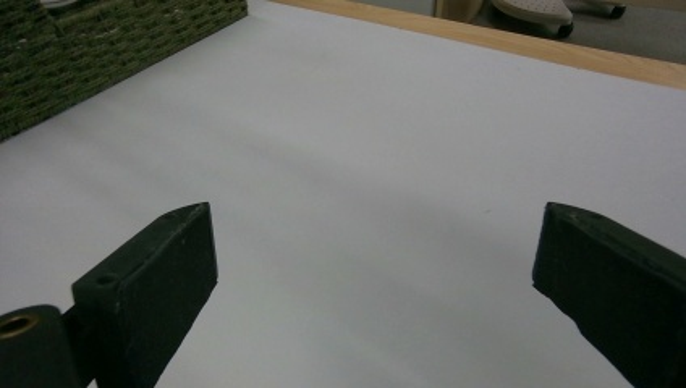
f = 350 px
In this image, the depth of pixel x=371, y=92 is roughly 34.2cm.
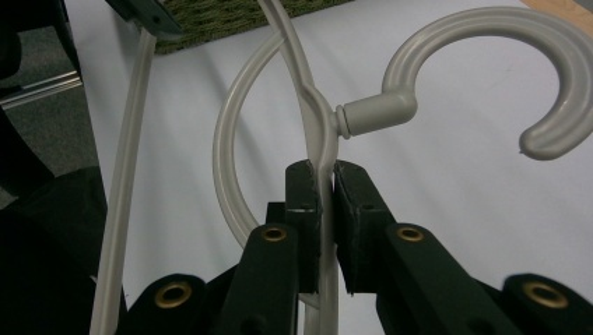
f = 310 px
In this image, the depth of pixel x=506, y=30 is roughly 10.5cm.
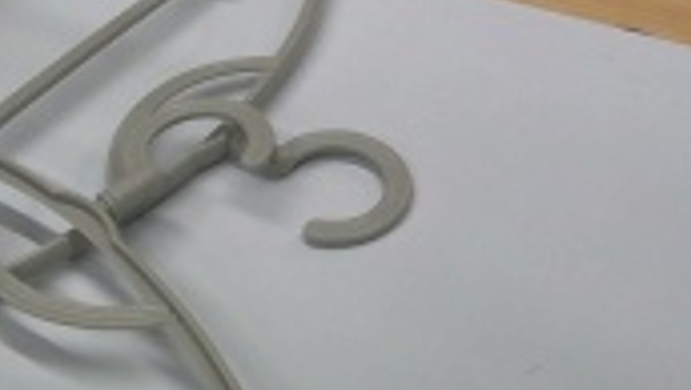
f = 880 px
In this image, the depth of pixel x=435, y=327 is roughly 31.6cm.
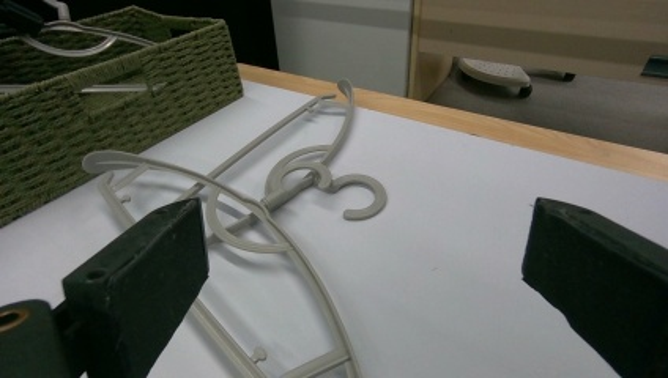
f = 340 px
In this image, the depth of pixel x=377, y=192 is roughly 36.1cm.
